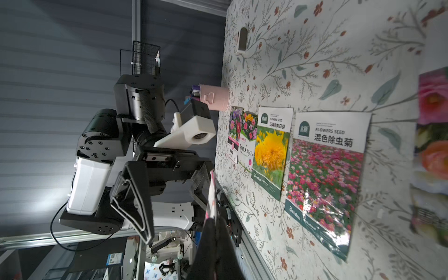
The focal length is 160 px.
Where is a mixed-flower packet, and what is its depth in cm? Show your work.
Location: (330, 135)
Edges: (315, 235), (334, 112)
Span in the image = √((334 − 315)² + (235 − 112)²) = 124 px
Actual span ≈ 16.8 cm
Depth = focal length × actual span ÷ span in the image = 160 × 16.8 ÷ 124 = 21.7 cm
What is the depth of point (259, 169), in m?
0.38
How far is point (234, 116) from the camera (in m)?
0.55
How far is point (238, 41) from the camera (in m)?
0.47
